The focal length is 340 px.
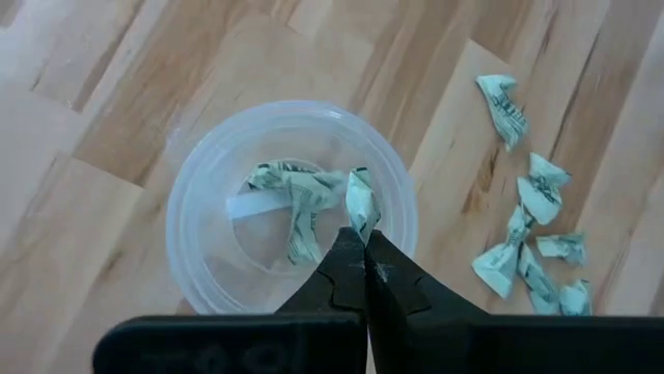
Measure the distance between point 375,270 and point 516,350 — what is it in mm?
47

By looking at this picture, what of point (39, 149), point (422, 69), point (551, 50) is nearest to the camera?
point (39, 149)

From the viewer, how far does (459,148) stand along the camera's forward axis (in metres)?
0.218

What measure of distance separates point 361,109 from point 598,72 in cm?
18.4

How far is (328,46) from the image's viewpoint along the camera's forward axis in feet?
0.659

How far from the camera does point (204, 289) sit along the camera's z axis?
182 millimetres

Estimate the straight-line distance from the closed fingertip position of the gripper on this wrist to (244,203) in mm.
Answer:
101

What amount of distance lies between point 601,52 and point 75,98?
1.120 ft

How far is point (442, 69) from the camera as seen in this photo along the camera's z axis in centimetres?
21.6

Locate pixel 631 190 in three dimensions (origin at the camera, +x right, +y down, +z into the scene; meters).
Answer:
(0.221, 0.000, 0.248)

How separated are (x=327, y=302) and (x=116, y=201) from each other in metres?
0.162

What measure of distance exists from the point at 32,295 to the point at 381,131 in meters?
0.206

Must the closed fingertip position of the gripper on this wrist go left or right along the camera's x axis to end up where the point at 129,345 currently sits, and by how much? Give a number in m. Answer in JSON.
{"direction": "left", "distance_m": 0.031}

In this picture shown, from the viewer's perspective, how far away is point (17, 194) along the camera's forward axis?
16.7cm

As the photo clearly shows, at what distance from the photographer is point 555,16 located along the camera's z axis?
235mm

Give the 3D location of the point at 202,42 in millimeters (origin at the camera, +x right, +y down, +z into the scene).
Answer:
(-73, -83, 186)

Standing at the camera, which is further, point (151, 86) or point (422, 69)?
point (422, 69)

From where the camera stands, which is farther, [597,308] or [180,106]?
[597,308]

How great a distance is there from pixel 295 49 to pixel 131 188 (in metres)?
0.120

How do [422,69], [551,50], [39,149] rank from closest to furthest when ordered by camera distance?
[39,149]
[422,69]
[551,50]

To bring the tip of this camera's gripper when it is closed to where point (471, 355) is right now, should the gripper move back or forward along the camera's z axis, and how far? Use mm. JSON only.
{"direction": "back", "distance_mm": 72}

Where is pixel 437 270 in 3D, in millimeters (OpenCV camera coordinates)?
(66, 51, 214)

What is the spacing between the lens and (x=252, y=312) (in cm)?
18.9

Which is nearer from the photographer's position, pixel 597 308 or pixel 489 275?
pixel 489 275

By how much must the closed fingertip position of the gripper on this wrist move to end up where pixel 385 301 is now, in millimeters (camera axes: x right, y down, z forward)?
(1, 5, -37)

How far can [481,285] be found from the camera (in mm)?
220

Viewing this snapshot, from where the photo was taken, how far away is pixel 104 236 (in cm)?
17.5
